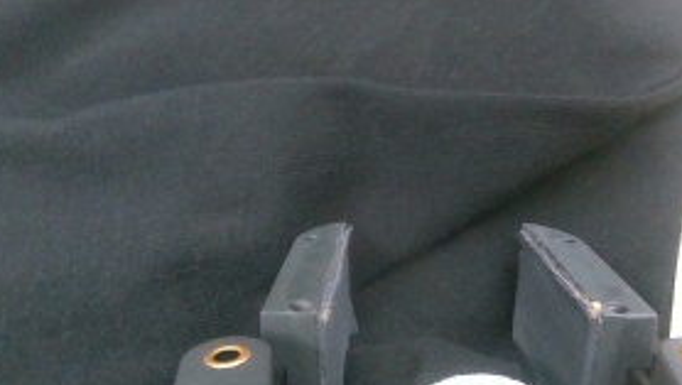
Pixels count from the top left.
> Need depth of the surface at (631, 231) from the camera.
0.122 m
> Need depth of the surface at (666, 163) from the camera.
0.129 m
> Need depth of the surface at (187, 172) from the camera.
0.123 m
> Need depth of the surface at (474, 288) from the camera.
0.123 m
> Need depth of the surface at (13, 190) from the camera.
0.126 m
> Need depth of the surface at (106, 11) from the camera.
0.154 m
